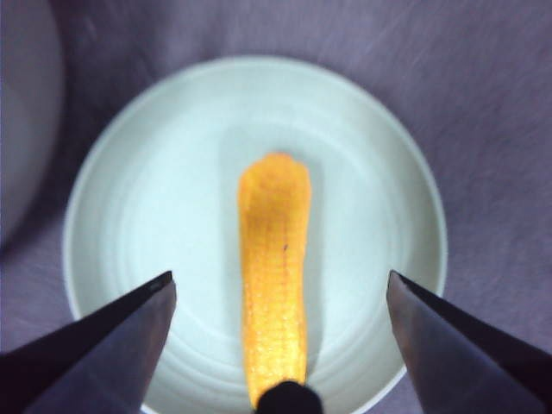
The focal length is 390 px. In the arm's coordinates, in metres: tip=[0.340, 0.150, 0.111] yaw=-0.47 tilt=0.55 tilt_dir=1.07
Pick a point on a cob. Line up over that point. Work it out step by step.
Cob: at (274, 272)
Spot straight below the gripper: (278, 279)
Error right in the image ≈ -0.002 m
Error up in the image ≈ 0.004 m
Image right, in the arm's axes = (cos(yaw), sin(yaw)) = (cos(-0.47), sin(-0.47)) = (0.892, -0.453)
Image up, in the arm's axes = (-sin(yaw), cos(yaw)) = (0.453, 0.892)
Move = error right * image right + error up * image up = -0.002 * (0.892, -0.453) + 0.004 * (0.453, 0.892) = (0.000, 0.004) m
New position = tip + move = (0.340, 0.150) + (0.000, 0.004) = (0.340, 0.154) m
Length of the move = sqrt(0.000^2 + 0.004^2) = 0.004 m
Lined up before the move (within 0.02 m)? 0.004 < 0.02, so yes
